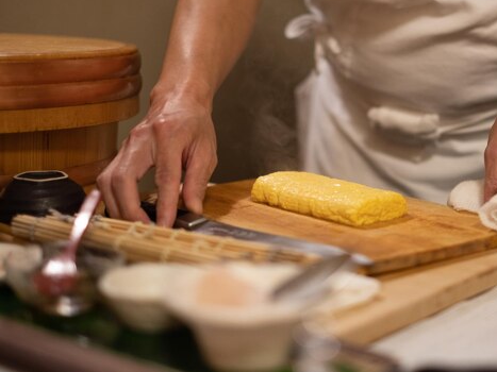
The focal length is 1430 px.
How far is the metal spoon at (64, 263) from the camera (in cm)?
126.3
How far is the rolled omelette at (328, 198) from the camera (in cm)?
158.6
